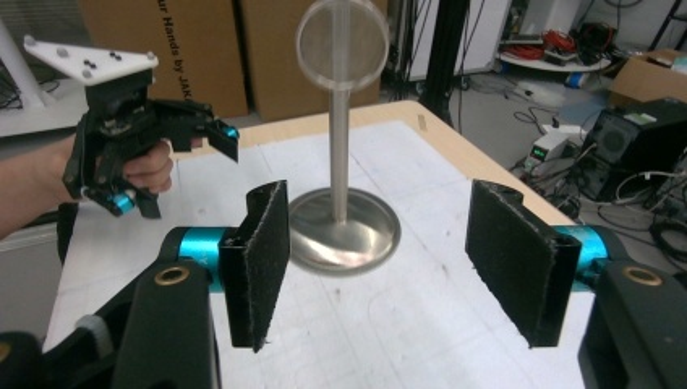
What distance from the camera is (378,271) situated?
0.376 m

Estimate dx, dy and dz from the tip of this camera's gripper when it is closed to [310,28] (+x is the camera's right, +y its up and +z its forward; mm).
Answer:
(-34, 135, 160)

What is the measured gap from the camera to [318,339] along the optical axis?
0.316 metres

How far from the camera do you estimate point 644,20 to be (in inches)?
97.41

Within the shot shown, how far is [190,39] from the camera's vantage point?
5.564 ft

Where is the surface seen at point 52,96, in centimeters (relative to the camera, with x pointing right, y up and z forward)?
(-158.4, 53.1, 190.5)

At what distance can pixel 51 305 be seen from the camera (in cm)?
110.6

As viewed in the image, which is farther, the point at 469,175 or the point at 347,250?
the point at 469,175

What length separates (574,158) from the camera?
1.656 metres

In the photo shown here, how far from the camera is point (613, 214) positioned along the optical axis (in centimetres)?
144.3

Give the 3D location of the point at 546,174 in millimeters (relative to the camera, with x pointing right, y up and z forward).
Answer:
(913, 88, 1572)

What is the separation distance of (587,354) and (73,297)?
424 millimetres

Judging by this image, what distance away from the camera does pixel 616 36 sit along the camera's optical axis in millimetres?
2651

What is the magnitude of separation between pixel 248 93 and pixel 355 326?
78.56 inches

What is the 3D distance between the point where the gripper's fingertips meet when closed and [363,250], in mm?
286

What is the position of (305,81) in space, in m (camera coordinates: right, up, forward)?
(-0.205, 0.610, 1.917)

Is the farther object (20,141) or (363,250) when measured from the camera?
(20,141)

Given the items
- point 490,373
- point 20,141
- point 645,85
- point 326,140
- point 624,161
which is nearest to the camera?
point 490,373

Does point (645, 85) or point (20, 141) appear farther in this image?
point (645, 85)

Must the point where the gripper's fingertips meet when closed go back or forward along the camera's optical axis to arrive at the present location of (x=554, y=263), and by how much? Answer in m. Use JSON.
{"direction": "back", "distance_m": 0.045}

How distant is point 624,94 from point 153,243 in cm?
261.3

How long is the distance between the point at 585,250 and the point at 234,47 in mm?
1987

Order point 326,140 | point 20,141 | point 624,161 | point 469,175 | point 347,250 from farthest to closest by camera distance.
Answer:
point 20,141 → point 624,161 → point 326,140 → point 469,175 → point 347,250

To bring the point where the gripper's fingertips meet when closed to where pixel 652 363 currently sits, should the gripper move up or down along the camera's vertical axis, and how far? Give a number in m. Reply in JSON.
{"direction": "down", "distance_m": 0.017}

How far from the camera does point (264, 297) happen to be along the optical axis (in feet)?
0.262

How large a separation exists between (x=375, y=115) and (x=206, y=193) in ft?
1.192

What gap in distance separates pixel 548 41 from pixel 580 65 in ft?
0.900
